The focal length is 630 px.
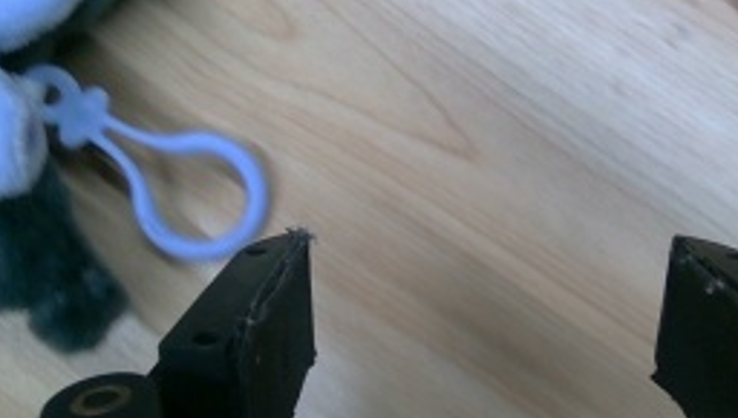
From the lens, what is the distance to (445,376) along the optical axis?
0.135 m

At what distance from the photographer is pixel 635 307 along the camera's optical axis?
13.1 cm

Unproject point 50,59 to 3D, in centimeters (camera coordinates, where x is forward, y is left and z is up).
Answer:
(13.6, 6.4, 3.0)

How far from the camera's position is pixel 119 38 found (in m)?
0.150

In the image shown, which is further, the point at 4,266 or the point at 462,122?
the point at 462,122

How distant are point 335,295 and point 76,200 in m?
0.062

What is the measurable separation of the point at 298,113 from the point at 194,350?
8.3 centimetres

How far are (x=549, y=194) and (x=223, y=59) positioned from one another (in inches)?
3.10

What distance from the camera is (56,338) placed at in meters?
0.124

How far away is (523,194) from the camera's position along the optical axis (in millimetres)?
137

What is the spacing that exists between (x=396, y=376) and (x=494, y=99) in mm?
65

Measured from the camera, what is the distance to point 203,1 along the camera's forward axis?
5.85 inches

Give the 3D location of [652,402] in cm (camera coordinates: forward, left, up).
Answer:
(12.9, -6.2, -4.2)

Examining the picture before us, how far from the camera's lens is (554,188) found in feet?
0.446

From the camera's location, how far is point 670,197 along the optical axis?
13.3cm

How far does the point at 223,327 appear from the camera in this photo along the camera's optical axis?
0.240 ft

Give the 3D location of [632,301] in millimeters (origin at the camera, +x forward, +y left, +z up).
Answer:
(132, -58, -20)

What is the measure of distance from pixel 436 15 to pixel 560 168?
4.4cm

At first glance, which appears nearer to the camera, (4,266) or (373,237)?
(4,266)

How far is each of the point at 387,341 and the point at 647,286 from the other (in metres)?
0.058

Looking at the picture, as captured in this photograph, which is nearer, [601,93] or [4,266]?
[4,266]
